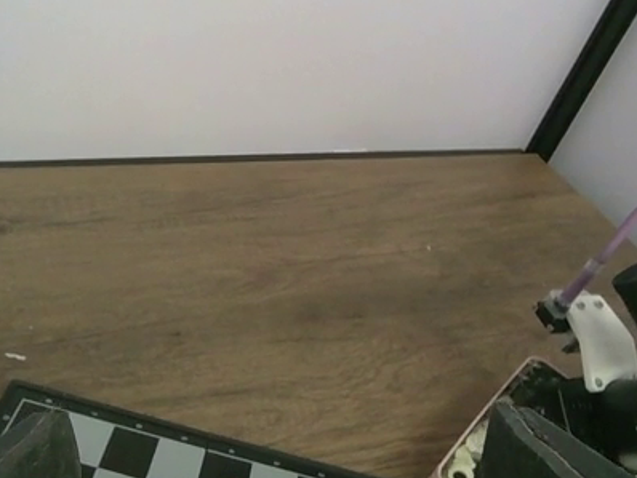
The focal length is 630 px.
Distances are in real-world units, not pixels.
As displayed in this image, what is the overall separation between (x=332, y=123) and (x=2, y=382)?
1.623 feet

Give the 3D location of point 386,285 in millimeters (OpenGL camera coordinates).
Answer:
(66, -45, -624)

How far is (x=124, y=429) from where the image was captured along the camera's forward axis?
41.4 centimetres

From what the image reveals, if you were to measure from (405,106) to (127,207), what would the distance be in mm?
395

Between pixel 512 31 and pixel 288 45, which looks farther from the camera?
pixel 512 31

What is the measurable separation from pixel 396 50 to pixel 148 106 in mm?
302

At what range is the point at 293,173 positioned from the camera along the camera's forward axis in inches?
28.66

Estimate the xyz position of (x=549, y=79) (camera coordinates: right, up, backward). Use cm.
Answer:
(32.7, 22.7, -90.0)

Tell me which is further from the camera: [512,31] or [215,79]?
[512,31]

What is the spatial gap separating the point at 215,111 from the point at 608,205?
567mm

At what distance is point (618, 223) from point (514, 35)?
29.6 cm

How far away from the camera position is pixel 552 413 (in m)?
0.426

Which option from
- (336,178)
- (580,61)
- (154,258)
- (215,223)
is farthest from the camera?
(580,61)

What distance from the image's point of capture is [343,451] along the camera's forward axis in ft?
1.535

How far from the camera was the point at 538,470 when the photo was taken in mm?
78

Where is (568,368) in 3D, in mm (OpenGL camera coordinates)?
(233, -121, -603)

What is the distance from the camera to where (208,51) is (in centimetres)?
65.0

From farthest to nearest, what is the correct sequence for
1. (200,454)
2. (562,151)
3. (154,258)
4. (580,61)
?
(562,151) → (580,61) → (154,258) → (200,454)

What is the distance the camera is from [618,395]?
0.411 m

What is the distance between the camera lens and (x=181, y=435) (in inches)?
16.67

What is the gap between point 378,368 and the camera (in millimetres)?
539

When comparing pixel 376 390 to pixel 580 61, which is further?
pixel 580 61

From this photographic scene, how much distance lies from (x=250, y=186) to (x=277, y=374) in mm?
250
